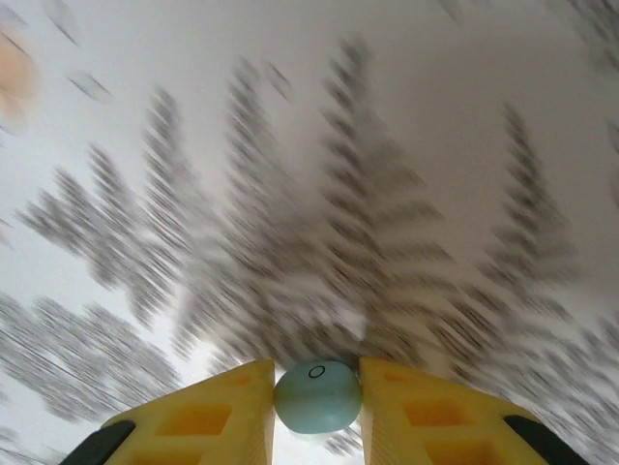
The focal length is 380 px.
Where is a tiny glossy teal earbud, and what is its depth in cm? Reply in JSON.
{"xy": [316, 396], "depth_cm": 8.4}
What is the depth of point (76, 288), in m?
0.099
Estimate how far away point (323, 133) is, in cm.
6.9
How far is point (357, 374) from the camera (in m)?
0.093
